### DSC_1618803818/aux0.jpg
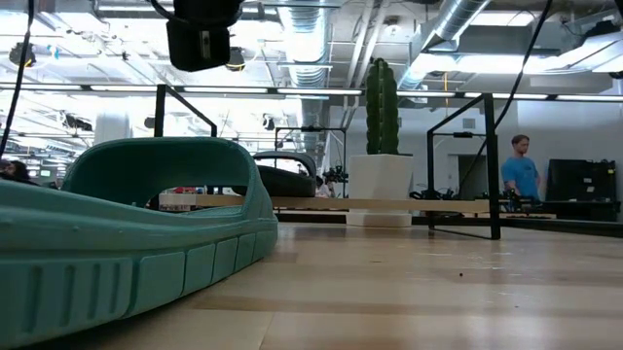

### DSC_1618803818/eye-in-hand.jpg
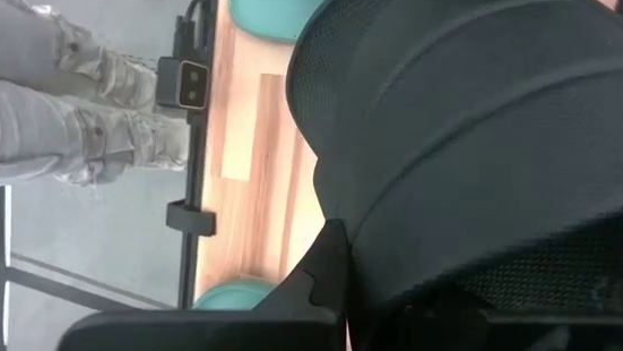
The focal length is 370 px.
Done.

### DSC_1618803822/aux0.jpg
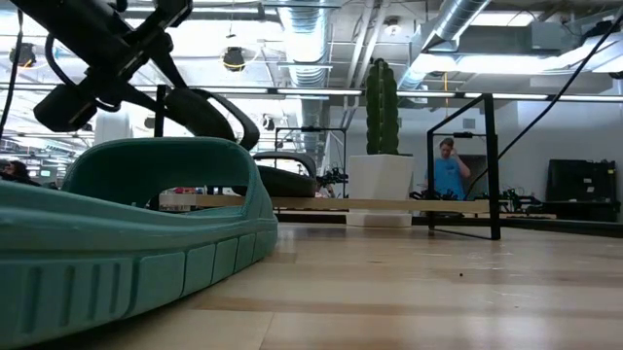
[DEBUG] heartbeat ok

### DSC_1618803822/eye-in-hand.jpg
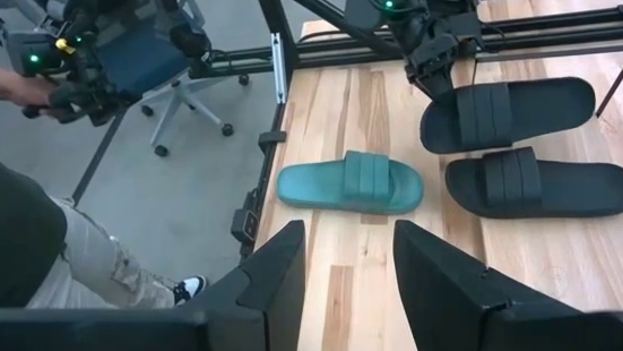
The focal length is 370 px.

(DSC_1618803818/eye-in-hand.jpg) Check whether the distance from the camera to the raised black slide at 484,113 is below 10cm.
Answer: yes
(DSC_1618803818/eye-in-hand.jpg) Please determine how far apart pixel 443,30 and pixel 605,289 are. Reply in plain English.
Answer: I'd say 7.2cm.
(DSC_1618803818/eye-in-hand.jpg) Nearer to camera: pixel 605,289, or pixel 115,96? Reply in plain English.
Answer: The nearer one is pixel 605,289.
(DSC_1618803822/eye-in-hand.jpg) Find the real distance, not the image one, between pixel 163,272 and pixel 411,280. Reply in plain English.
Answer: Roughly 178.9cm.
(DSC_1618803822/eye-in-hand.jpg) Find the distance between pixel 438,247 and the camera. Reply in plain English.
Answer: Maybe 8.4cm.
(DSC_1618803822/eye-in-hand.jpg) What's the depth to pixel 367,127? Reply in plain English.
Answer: I'd estimate 74.2cm.
